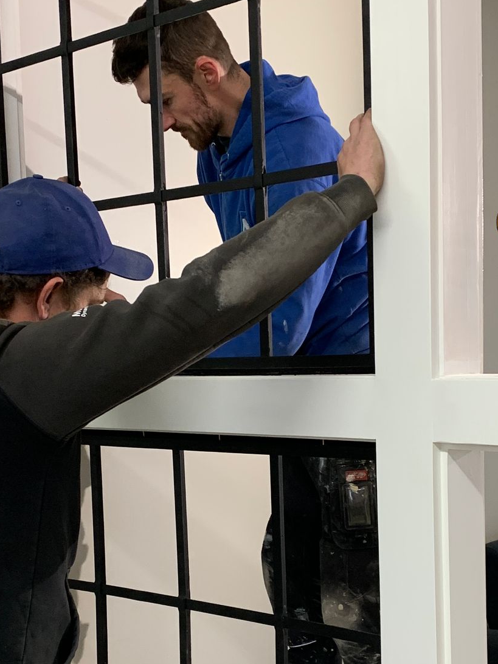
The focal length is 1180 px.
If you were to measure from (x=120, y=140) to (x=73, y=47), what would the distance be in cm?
77

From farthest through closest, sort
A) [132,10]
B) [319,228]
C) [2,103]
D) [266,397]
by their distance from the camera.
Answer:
[132,10], [2,103], [266,397], [319,228]

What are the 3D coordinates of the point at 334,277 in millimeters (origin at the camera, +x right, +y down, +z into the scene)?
(137, -85, 1912)

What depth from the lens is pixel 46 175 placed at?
2.64m

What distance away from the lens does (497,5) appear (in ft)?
14.7

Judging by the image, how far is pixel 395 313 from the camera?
1641 mm

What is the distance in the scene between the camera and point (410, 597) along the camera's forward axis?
1623 millimetres

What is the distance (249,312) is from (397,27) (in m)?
0.46

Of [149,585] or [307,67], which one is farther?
[307,67]

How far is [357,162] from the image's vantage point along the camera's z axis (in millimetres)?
1640

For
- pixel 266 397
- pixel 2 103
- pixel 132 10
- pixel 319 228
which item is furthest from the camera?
pixel 132 10

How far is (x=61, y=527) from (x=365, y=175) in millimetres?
652

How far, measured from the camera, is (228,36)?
335 cm

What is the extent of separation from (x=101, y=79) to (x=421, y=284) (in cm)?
149

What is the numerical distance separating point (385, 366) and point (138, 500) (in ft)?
3.72

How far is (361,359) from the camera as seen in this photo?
5.72 ft

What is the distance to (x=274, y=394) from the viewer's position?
6.00 ft

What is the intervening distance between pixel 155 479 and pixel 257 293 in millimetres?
1301

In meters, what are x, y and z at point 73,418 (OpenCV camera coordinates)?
(-0.23, 0.11, 1.55)

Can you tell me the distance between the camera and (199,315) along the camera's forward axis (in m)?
1.44

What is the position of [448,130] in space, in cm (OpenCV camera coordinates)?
(27, -27, 162)

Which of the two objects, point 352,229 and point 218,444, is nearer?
point 352,229
